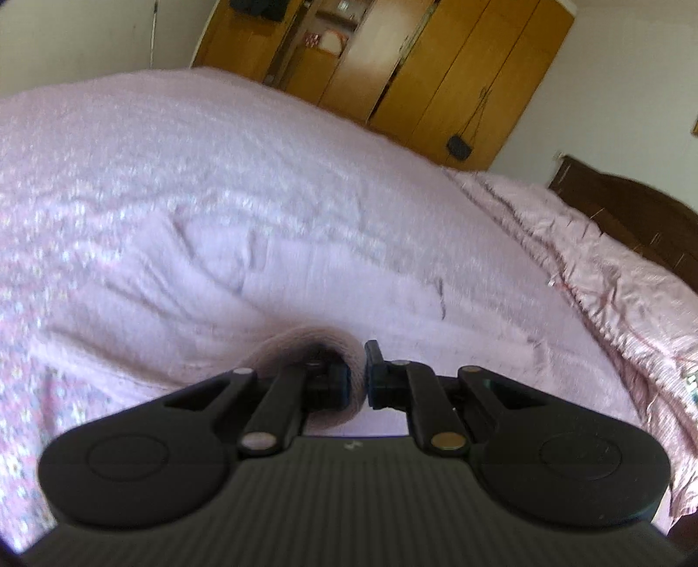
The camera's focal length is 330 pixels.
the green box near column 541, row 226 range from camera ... green box not found
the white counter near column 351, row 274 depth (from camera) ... not found
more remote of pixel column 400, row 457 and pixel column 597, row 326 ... pixel column 597, row 326
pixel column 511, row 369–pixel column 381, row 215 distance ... 32.5 cm
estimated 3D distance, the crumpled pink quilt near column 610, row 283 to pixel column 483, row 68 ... 237.5 cm
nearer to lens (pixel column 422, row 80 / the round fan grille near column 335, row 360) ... not in the image
